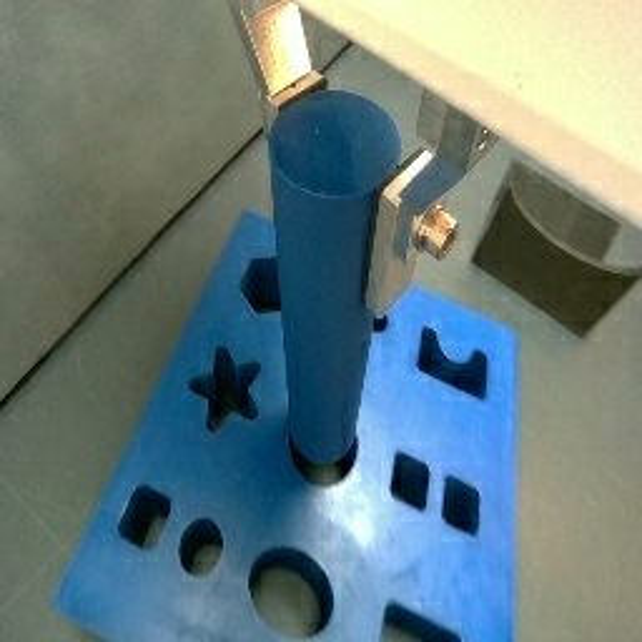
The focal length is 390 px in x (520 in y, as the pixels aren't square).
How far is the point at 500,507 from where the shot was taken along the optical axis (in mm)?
241

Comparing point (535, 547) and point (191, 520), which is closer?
point (191, 520)

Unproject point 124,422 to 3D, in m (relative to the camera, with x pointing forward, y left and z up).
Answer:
(0.284, 0.138, -0.054)

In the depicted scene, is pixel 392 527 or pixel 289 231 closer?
pixel 289 231

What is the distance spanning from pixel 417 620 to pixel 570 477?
17.7 centimetres

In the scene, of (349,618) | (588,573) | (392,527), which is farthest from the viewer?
(588,573)

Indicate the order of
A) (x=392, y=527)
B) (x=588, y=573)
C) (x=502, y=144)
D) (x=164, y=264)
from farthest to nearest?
(x=502, y=144), (x=164, y=264), (x=588, y=573), (x=392, y=527)

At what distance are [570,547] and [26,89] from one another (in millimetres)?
468

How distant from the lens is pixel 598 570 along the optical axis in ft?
0.924

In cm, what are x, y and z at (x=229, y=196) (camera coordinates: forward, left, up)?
(39.5, 8.4, 9.6)

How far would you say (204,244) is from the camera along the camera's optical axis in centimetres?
36.5

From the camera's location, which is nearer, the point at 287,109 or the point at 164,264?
the point at 287,109

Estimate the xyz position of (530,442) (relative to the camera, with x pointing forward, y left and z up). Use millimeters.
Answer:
(320, -178, -73)

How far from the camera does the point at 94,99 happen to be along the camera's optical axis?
31.2 centimetres

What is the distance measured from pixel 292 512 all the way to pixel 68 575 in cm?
11.6

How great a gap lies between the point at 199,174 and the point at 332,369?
279 millimetres

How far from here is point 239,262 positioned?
11.71 inches

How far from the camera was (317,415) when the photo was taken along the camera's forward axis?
0.189m

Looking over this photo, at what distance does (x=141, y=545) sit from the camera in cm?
24.2

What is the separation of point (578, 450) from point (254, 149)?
377 mm

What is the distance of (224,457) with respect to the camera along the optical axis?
23.2 centimetres

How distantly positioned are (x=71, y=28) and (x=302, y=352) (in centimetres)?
29.0

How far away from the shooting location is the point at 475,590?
8.58 inches
